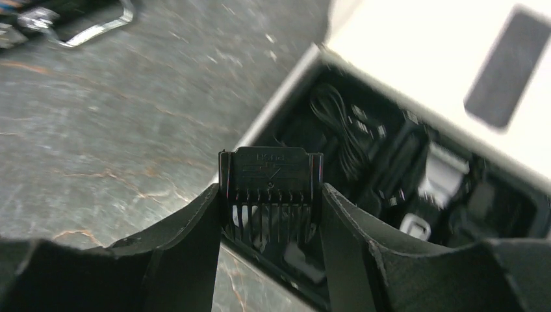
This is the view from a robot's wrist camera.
[INFO] fingertips → the comb attachment near (270, 175): 2.3 cm
